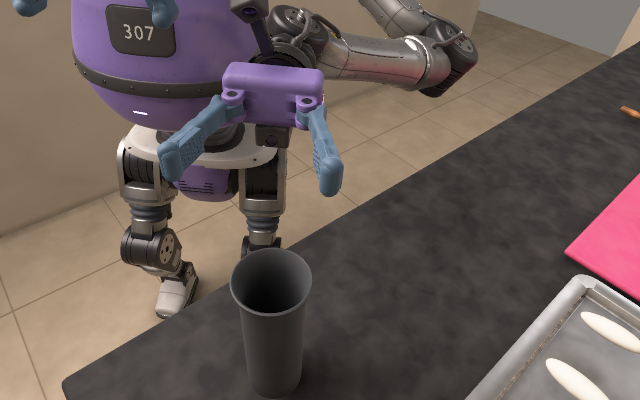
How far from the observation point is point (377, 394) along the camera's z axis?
58.1cm

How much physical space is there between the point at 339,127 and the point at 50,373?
69.81 inches

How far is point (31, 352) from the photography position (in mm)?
1344

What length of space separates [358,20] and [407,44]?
1947mm

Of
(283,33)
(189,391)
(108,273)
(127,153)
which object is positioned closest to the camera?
(283,33)

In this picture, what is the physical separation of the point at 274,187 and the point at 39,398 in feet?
3.15

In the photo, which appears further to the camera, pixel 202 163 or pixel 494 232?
pixel 202 163

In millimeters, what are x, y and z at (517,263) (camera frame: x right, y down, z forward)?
(368, 118, 773)

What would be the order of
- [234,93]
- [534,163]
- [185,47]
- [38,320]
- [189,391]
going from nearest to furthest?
[234,93] → [189,391] → [185,47] → [534,163] → [38,320]

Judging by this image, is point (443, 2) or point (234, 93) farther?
point (443, 2)

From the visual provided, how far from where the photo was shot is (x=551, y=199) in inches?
36.03

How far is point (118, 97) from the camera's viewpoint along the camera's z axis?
0.80 meters

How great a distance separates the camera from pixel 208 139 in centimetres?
102.3

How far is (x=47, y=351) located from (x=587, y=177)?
5.439 ft

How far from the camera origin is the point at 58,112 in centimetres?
156.6

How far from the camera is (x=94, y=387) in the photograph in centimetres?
56.5

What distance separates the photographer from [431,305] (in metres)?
0.69

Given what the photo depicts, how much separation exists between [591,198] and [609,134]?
0.33 m

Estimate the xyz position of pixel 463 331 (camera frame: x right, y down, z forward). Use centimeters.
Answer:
(22.9, 21.0, 66.2)

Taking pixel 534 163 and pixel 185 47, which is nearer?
pixel 185 47

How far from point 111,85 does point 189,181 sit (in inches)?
13.68

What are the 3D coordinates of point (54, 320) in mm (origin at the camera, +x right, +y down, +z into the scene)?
(-916, 416, 1430)

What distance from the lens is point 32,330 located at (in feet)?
4.59
